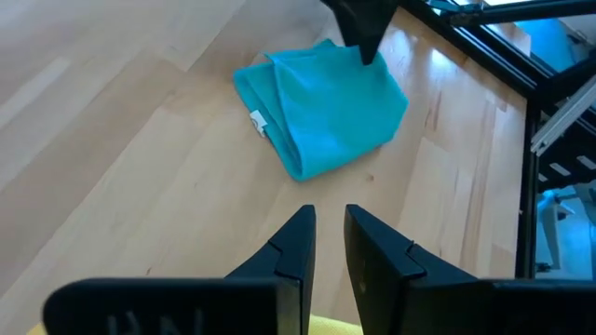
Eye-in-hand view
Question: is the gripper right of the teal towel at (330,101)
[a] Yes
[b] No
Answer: b

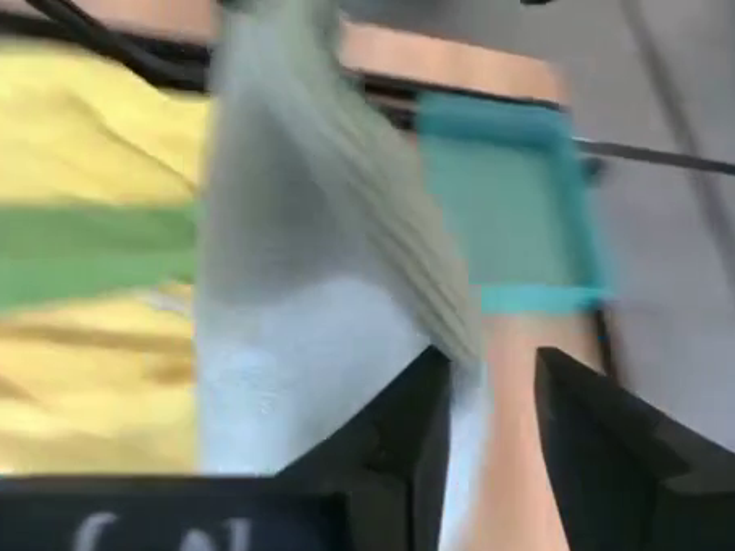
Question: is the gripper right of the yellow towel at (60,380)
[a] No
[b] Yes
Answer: b

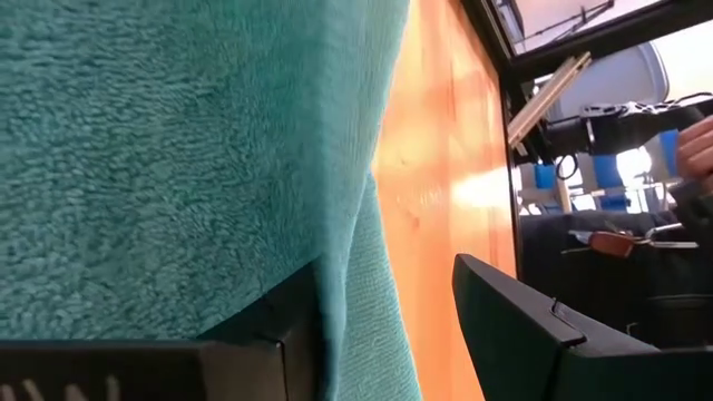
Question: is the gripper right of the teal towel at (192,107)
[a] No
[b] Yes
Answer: b

